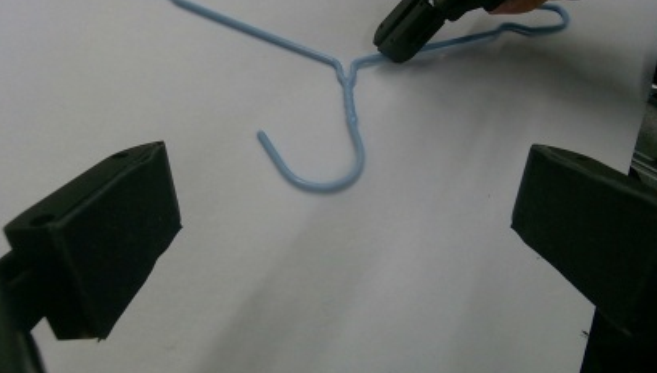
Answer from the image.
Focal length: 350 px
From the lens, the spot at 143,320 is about 13.8 centimeters away.
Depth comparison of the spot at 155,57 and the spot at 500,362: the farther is the spot at 155,57.
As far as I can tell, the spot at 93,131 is 18.3 centimeters from the camera.
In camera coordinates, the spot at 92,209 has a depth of 6.1 centimeters.
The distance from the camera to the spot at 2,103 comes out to 18.5 centimeters.
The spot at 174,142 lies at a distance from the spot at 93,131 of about 4.3 centimeters.
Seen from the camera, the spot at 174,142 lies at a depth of 18.5 centimeters.
